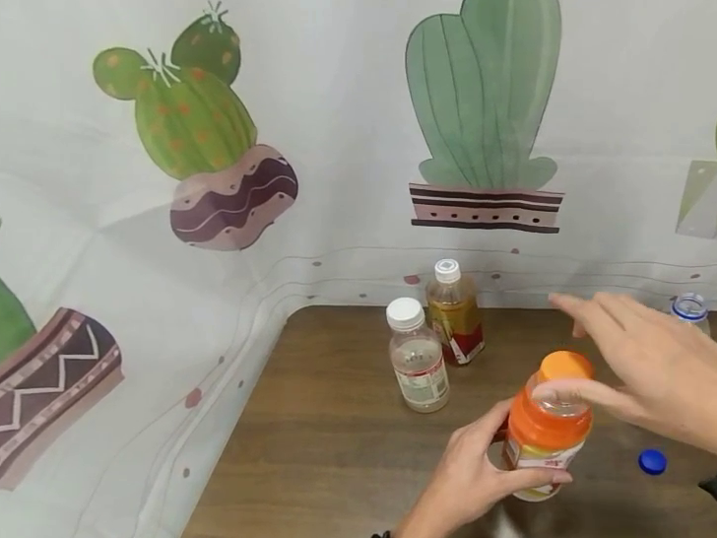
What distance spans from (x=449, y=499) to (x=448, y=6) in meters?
0.477

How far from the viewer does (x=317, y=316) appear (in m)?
0.799

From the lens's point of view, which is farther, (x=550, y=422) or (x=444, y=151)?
(x=444, y=151)

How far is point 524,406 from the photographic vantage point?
0.350m

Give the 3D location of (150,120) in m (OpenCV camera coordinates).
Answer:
(-0.191, -0.155, 0.520)

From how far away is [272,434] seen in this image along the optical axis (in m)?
0.641

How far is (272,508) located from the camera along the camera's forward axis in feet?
1.855

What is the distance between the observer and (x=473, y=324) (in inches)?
24.32

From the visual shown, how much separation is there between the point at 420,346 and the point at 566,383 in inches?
10.78

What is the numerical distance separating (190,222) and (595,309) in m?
0.458

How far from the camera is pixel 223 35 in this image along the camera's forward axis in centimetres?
49.6

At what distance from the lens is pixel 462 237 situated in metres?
0.626

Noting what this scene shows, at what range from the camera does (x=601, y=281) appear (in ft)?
2.081

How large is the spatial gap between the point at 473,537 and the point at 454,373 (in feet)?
0.777

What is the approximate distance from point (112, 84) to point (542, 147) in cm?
41.1

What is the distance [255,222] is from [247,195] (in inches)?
1.99

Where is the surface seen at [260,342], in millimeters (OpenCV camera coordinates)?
(-138, 121, 737)

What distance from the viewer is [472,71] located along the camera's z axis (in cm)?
46.5

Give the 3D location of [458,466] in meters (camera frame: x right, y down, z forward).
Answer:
(0.083, 0.187, 0.383)
